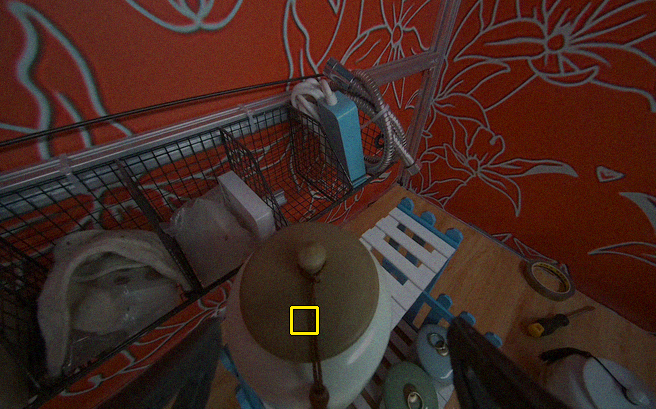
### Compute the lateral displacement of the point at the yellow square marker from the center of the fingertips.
1.7 centimeters to the left, approximately.

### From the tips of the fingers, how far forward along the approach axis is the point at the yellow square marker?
Looks like 3.2 centimeters.

